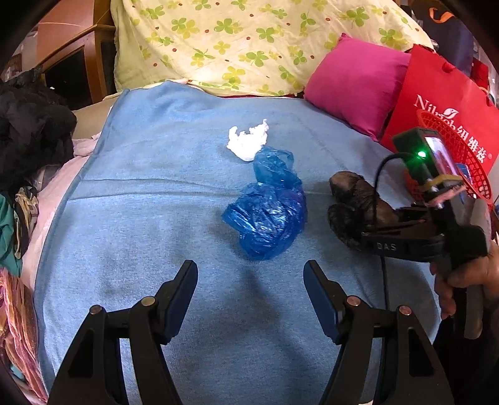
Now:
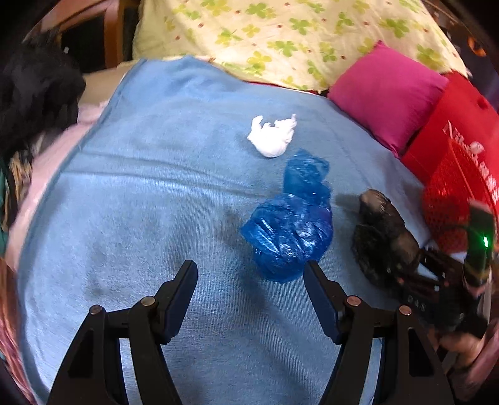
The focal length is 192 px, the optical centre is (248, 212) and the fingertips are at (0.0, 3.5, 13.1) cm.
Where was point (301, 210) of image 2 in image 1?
[269, 193]
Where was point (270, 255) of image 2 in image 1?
[249, 234]
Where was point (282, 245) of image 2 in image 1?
[256, 223]
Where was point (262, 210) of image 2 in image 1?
[238, 200]
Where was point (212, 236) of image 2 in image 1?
[205, 232]
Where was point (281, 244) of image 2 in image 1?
[255, 222]
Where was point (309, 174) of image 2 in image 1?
[274, 164]
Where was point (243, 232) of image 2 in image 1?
[224, 219]
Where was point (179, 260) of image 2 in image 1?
[178, 254]
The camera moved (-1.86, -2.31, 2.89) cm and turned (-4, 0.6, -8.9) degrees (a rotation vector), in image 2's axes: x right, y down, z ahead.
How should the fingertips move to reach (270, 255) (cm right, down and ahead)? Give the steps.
In image 1: (249, 234)
Lens distortion: small
Without the rotation = (249, 234) rotated by (4, -0.6, 8.9) degrees = (245, 220)
Shift in y = 220 - 255 = -35 px
Pixels from centre = 220 - 212 = 8 px
Depth = (focal length · move down - pixels from centre · move ahead) / shift = (192 · (-2.31) - 8 · 2.89) / (-35) = (-443.52 - 23.12) / (-35) = -466.64 / (-35) = 13.3 cm
Right of the camera = (x - centre x) · depth / focal length = (270 - 248) · 13.3 / 192 = 1.5 cm
Down from the camera = (y - centre y) · depth / focal length = (255 - 212) · 13.3 / 192 = 3.0 cm
From the fingertips = (right, down, depth) - fingertips = (1.5, 3.0, 13.3) - (0.0, 3.5, 13.1) = (1.5, -0.5, 0.2) cm
Between the fingers? yes
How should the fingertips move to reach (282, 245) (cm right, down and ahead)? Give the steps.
In image 1: (256, 223)
Lens distortion: small
Without the rotation = (256, 223) rotated by (4, -0.6, 8.9) degrees = (253, 211)
Shift in y = 211 - 245 = -34 px
Pixels from centre = 211 - 212 = -1 px
Depth = (focal length · move down - pixels from centre · move ahead) / shift = (192 · (-2.31) - (-1) · 2.89) / (-34) = (-443.52 - (-2.89)) / (-34) = -440.63 / (-34) = 13.0 cm
Right of the camera = (x - centre x) · depth / focal length = (282 - 248) · 13.0 / 192 = 2.3 cm
Down from the camera = (y - centre y) · depth / focal length = (245 - 212) · 13.0 / 192 = 2.2 cm
From the fingertips = (right, down, depth) - fingertips = (2.3, 2.2, 13.0) - (0.0, 3.5, 13.1) = (2.3, -1.3, -0.1) cm
Between the fingers? maybe
